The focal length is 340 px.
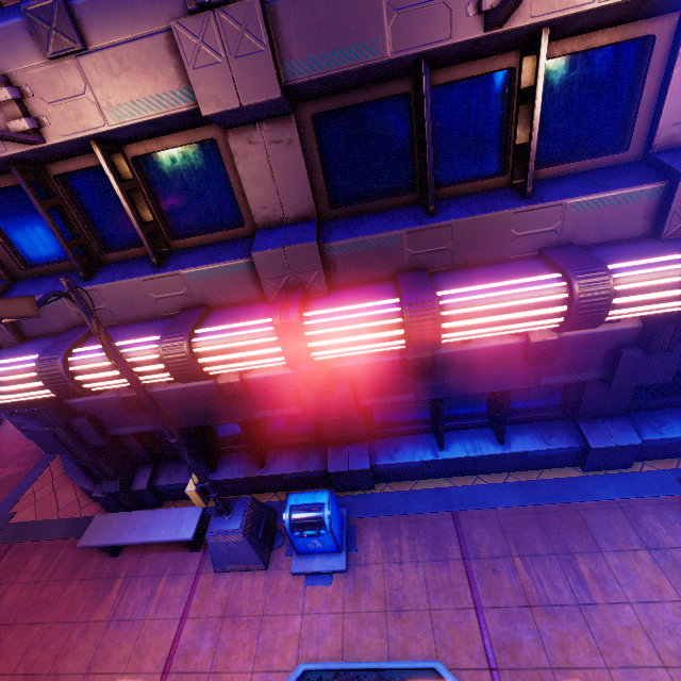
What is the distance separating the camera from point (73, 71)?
350 cm

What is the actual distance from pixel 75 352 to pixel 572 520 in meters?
8.51

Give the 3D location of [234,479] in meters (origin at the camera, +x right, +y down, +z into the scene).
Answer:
(-2.32, 3.04, 7.45)

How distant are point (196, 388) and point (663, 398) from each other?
8.86 m

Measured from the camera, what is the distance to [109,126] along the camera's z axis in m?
3.77

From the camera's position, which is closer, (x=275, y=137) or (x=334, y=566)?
(x=275, y=137)

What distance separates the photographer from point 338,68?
342 centimetres

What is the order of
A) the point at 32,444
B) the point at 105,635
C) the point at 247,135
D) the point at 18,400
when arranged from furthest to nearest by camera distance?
the point at 32,444 → the point at 105,635 → the point at 18,400 → the point at 247,135

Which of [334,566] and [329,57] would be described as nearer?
[329,57]

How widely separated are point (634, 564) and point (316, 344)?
20.2 ft

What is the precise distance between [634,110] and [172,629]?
1018 cm

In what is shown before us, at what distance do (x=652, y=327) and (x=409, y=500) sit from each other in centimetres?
503

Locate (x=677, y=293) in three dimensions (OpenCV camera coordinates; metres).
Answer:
(3.70, -0.52, 3.74)

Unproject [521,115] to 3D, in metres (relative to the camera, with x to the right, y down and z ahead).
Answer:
(2.12, -2.63, 3.97)

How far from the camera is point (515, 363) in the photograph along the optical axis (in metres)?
5.43

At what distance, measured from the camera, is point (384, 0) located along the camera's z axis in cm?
313

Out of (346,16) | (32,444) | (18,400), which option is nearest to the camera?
(346,16)

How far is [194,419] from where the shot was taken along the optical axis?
641cm

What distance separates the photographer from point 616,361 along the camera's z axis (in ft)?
17.3

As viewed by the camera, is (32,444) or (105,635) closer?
(105,635)

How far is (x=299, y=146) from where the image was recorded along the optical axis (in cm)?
418

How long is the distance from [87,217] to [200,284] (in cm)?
205

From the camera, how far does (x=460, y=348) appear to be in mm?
5305
